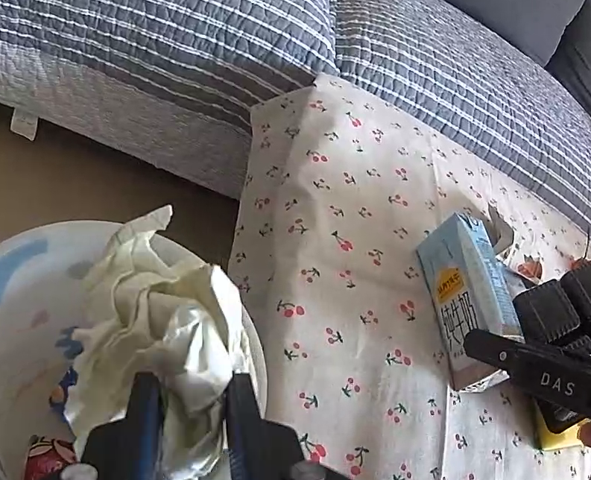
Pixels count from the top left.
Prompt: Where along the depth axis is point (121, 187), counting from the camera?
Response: about 26.1 in

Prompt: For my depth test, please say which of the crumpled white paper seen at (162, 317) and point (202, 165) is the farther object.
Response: point (202, 165)

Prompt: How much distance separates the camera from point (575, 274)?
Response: about 12.8 in

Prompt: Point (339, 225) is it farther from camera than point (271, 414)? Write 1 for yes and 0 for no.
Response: 1

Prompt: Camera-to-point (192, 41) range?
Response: about 18.4 in

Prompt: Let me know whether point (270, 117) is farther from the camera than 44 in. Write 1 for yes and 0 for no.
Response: 0

